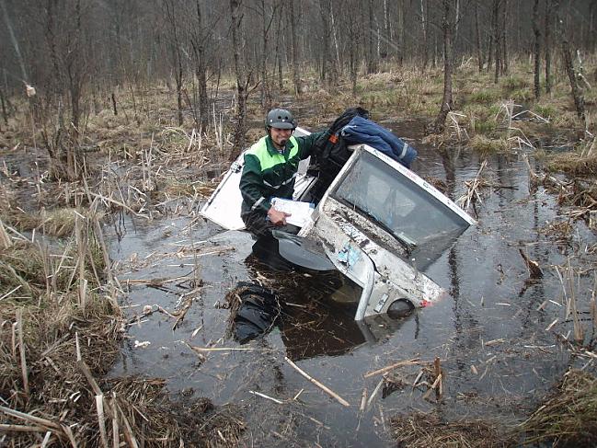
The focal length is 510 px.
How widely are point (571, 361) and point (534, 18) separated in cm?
1389

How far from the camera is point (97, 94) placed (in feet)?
76.9

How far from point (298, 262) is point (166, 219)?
13.8 feet

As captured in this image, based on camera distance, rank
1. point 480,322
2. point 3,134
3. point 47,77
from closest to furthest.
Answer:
point 480,322 → point 47,77 → point 3,134

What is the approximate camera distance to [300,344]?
4.51 metres

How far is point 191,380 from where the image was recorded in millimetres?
4126

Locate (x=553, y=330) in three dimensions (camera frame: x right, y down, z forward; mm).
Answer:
(2244, 940, 4455)

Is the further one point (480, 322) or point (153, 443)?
point (480, 322)

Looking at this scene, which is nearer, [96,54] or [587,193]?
[587,193]

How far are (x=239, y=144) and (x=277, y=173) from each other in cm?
581

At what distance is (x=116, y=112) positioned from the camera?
19522 mm

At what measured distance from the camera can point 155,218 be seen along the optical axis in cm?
844

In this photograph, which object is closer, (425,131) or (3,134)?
(425,131)

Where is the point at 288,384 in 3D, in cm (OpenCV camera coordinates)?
(-8, 126, 398)

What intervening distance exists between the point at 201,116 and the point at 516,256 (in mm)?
9757

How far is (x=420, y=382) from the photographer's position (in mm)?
3818

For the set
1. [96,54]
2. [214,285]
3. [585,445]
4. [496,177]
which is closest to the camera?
[585,445]

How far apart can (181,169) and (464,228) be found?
7722 mm

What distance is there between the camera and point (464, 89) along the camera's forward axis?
751 inches

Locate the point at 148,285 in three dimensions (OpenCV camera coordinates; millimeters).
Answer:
(-1714, 704, 5787)

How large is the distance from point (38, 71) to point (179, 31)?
5.57 metres

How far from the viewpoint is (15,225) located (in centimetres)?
771

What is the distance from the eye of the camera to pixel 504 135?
11.9 meters
